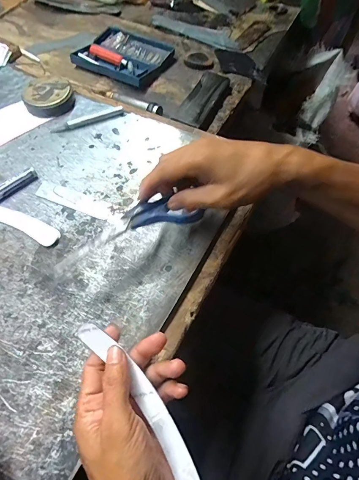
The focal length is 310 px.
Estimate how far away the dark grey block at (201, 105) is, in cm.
54.0
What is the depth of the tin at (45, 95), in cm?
50.0
